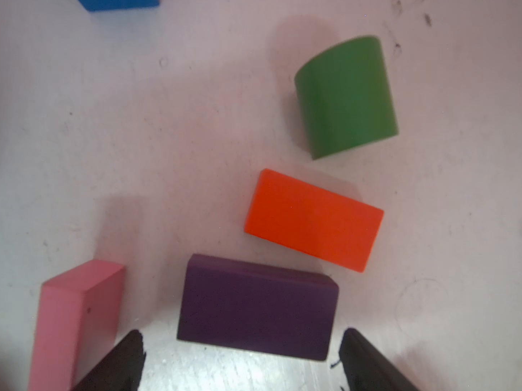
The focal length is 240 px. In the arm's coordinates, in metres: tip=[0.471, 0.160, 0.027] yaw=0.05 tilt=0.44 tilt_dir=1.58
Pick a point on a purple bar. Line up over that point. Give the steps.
Purple bar: at (255, 307)
Going straight down, the gripper lands at: (243, 338)
Gap right in the picture ≈ 0.006 m
Gap up in the picture ≈ 0.012 m
Picture right, in the arm's axes = (cos(yaw), sin(yaw)) = (cos(0.05), sin(0.05)) = (0.999, 0.050)
Picture up, in the arm's axes = (-sin(yaw), cos(yaw)) = (-0.050, 0.999)
Move = gap right × picture right + gap up × picture up = 0.006 × (0.999, 0.050) + 0.012 × (-0.050, 0.999) = (0.005, 0.012) m
Target = tip + move = (0.471, 0.160) + (0.005, 0.012) = (0.476, 0.172) m
Length of the move = √(0.005² + 0.012²) = 0.013 m
Already lined up (within 0.02 m)? 0.013 < 0.02, so yes
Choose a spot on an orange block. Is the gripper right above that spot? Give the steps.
Orange block: at (312, 218)
Going straight down, the gripper lands at: (243, 338)
Gap right in the picture ≈ 0.027 m
Gap up in the picture ≈ 0.046 m
Picture right, in the arm's axes = (cos(yaw), sin(yaw)) = (cos(0.05), sin(0.05)) = (0.999, 0.050)
Picture up, in the arm's axes = (-sin(yaw), cos(yaw)) = (-0.050, 0.999)
Move = gap right × picture right + gap up × picture up = 0.027 × (0.999, 0.050) + 0.046 × (-0.050, 0.999) = (0.025, 0.047) m
Target = tip + move = (0.471, 0.160) + (0.025, 0.047) = (0.496, 0.207) m
Length of the move = √(0.025² + 0.047²) = 0.053 m
Lined up (within 0.02 m)? 0.053 ≥ 0.02, so no
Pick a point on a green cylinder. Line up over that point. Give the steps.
Green cylinder: at (345, 94)
Going straight down, the gripper lands at: (243, 338)
Gap right in the picture ≈ 0.032 m
Gap up in the picture ≈ 0.084 m
Picture right, in the arm's axes = (cos(yaw), sin(yaw)) = (cos(0.05), sin(0.05)) = (0.999, 0.050)
Picture up, in the arm's axes = (-sin(yaw), cos(yaw)) = (-0.050, 0.999)
Move = gap right × picture right + gap up × picture up = 0.032 × (0.999, 0.050) + 0.084 × (-0.050, 0.999) = (0.028, 0.086) m
Target = tip + move = (0.471, 0.160) + (0.028, 0.086) = (0.499, 0.246) m
Length of the move = √(0.028² + 0.086²) = 0.090 m
Already lined up (within 0.02 m)? 0.090 ≥ 0.02, so no
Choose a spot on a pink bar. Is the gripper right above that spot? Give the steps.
Pink bar: at (73, 325)
Going straight down, the gripper lands at: (243, 338)
Gap right in the picture ≈ -0.056 m
Gap up in the picture ≈ 0.013 m
Picture right, in the arm's axes = (cos(yaw), sin(yaw)) = (cos(0.05), sin(0.05)) = (0.999, 0.050)
Picture up, in the arm's axes = (-sin(yaw), cos(yaw)) = (-0.050, 0.999)
Move = gap right × picture right + gap up × picture up = -0.056 × (0.999, 0.050) + 0.013 × (-0.050, 0.999) = (-0.057, 0.010) m
Target = tip + move = (0.471, 0.160) + (-0.057, 0.010) = (0.414, 0.170) m
Length of the move = √((-0.057)² + 0.010²) = 0.058 m
Lined up (within 0.02 m)? 0.058 ≥ 0.02, so no
